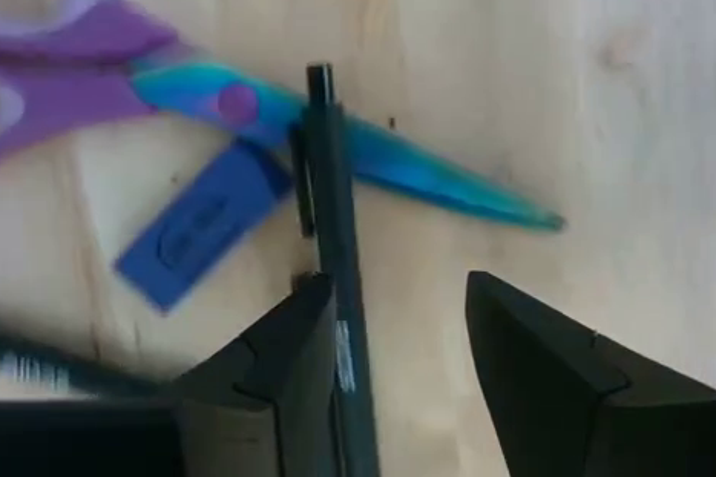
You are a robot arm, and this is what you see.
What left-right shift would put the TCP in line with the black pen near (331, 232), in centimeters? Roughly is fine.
2 to the left
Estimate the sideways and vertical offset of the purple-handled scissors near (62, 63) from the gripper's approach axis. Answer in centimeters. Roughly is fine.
8 to the left, 5 up
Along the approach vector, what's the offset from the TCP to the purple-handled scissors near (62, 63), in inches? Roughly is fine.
1
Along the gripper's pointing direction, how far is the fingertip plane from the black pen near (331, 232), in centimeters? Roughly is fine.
2
